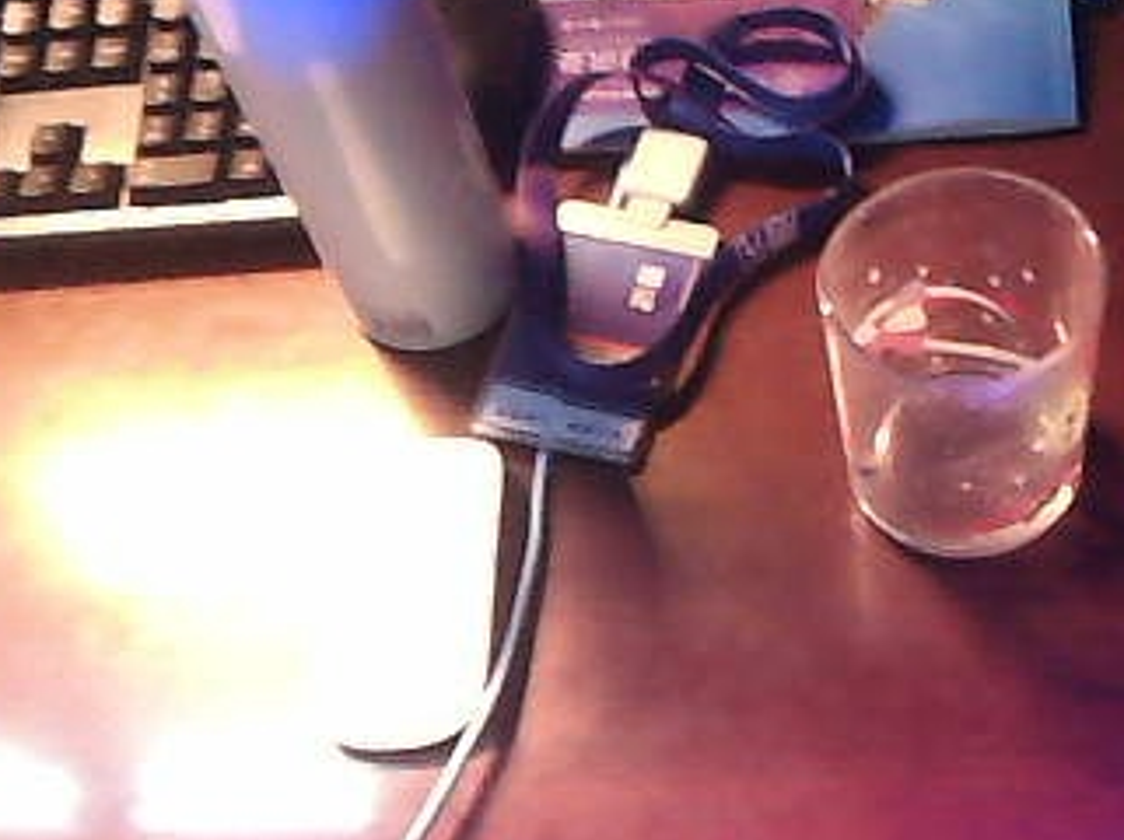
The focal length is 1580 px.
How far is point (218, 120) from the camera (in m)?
0.60
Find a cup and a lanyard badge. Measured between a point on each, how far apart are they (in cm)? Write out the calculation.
Cup: pixel (964, 278), depth ≈ 47.4 cm
Lanyard badge: pixel (632, 285), depth ≈ 55.9 cm
Difference in the image plane ≈ 10.7 cm
Depth difference = 55.9 − 47.4 = 8.5 cm
Distance = √(difference in the image plane² + depth difference²) = √(10.7² + 8.5²) = 13.7 cm
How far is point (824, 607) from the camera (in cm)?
49.2
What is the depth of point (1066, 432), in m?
0.46
